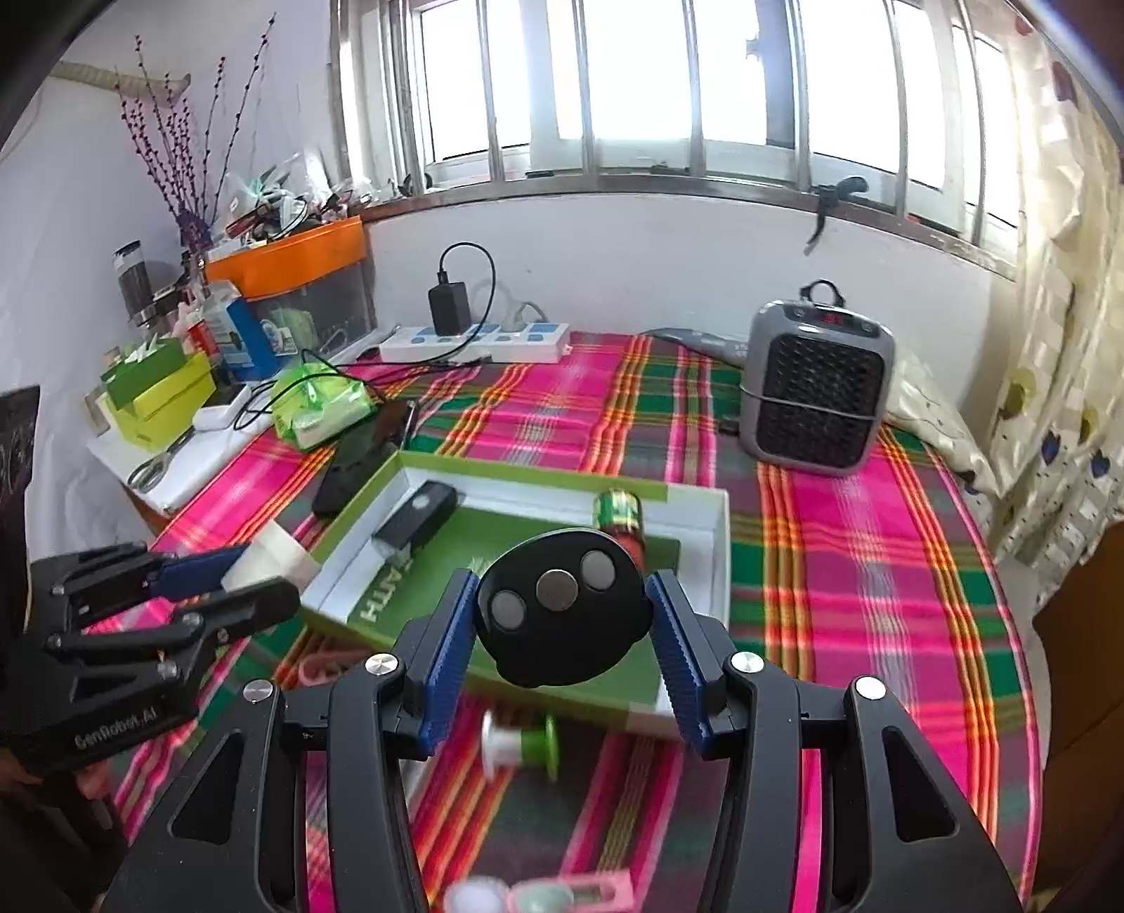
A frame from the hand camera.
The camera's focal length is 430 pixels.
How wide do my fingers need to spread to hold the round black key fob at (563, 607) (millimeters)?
45

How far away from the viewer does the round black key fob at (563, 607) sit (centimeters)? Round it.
11

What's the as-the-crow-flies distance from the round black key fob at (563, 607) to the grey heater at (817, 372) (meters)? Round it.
0.26

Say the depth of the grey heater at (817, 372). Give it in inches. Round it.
10

